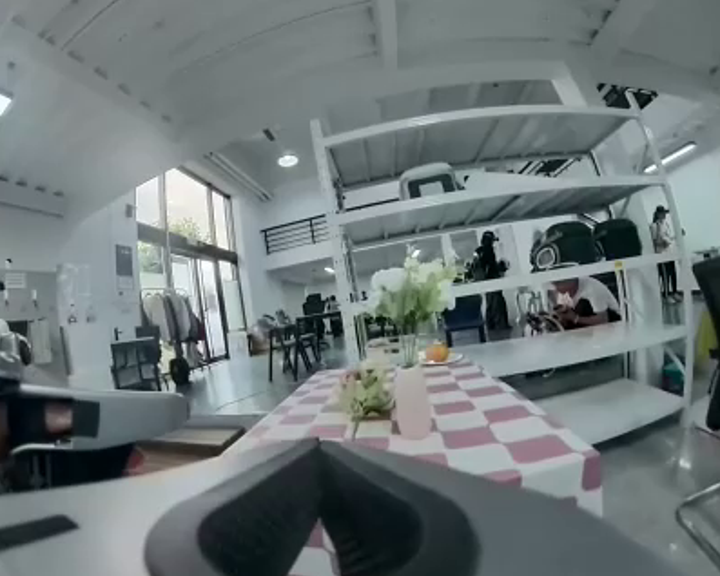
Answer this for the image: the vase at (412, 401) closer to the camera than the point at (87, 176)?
yes

